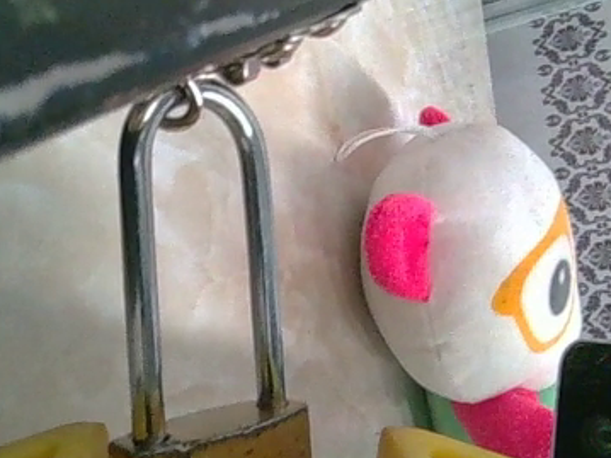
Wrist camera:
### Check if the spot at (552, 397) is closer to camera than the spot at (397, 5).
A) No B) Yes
B)

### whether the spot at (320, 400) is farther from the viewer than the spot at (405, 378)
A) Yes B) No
B)

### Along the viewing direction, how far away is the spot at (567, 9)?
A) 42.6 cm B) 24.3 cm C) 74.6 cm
C)

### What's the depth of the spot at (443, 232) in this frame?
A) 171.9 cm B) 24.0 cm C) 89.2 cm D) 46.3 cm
B)

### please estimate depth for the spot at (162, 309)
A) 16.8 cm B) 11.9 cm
A)

